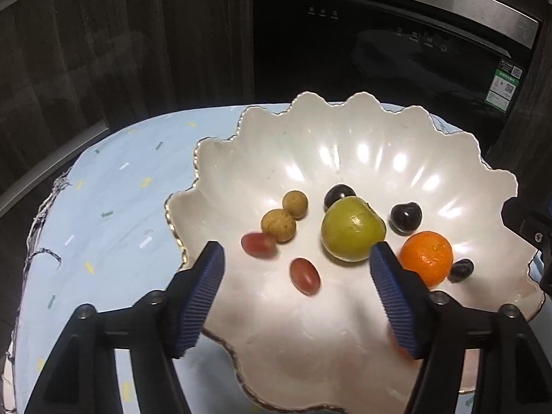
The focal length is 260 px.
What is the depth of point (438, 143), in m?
0.244
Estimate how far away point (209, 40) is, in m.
0.546
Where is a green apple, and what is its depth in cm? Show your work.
Location: (353, 236)
Edge pixels: (329, 254), (370, 207)
Apparent span = √((370 − 329)² + (254 − 207)²) = 62 px
Actual span ≈ 4.5 cm
Depth = focal length × actual span ÷ apparent span = 260 × 4.5 ÷ 62 = 18.9 cm
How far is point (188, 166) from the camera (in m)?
0.276
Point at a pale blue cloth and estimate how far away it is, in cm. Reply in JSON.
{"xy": [119, 186], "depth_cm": 24.6}
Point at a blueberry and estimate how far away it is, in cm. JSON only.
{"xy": [460, 270], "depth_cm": 17.2}
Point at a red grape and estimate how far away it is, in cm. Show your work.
Location: (305, 275)
Edge pixels: (293, 283), (317, 270)
Apparent span = √((317 − 293)² + (283 − 270)²) = 27 px
Actual span ≈ 1.9 cm
Depth = focal length × actual span ÷ apparent span = 260 × 1.9 ÷ 27 = 18.3 cm
